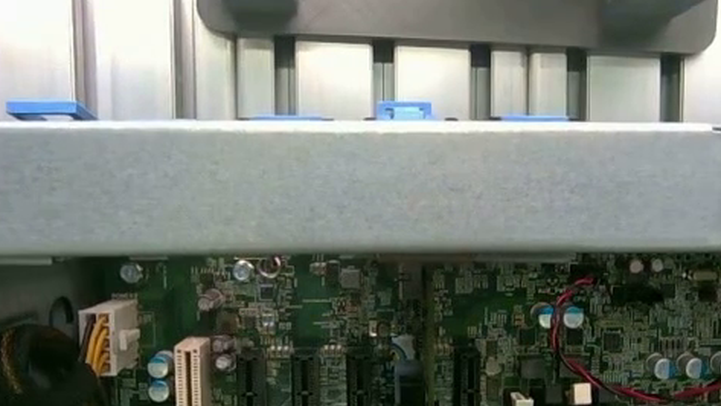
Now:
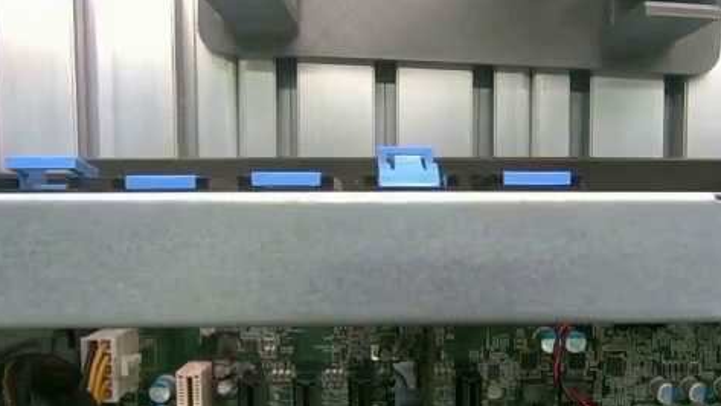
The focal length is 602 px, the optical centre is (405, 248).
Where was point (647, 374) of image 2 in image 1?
[644, 350]
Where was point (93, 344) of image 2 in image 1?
[92, 317]
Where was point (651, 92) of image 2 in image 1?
[647, 71]
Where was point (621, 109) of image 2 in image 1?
[617, 88]
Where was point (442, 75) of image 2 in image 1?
[440, 54]
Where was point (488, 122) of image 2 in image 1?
[485, 101]
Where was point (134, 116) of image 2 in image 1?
[133, 94]
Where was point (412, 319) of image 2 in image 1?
[412, 248]
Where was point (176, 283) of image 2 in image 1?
[177, 210]
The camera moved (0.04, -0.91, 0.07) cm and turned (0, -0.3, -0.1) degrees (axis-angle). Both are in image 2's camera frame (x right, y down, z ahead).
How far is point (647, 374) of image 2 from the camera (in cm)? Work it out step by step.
In image 1: (644, 350)
Lens distortion: small
Corrected for the turn = (644, 350) rotated by (0, 0.3, 0.1) degrees = (647, 351)
Disparity in y = 351 - 374 = -23 px
Pixels from centre = 351 - 248 = 103 px
Depth = (focal length * move down - pixels from centre * move ahead) / disparity = (602 * (-0.91) - 103 * 0.07) / (-23) = (-547.82 - 7.21) / (-23) = -555.03 / (-23) = 24.1 cm
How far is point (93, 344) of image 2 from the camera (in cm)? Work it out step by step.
In image 1: (92, 317)
Lens distortion: small
Corrected for the turn = (92, 317) rotated by (0, 0.3, 0.1) degrees = (96, 316)
Disparity in y = 316 - 344 = -28 px
Pixels from centre = 316 - 248 = 68 px
Depth = (focal length * move down - pixels from centre * move ahead) / disparity = (602 * (-0.91) - 68 * 0.07) / (-28) = (-547.82 - 4.76) / (-28) = -552.58 / (-28) = 19.7 cm
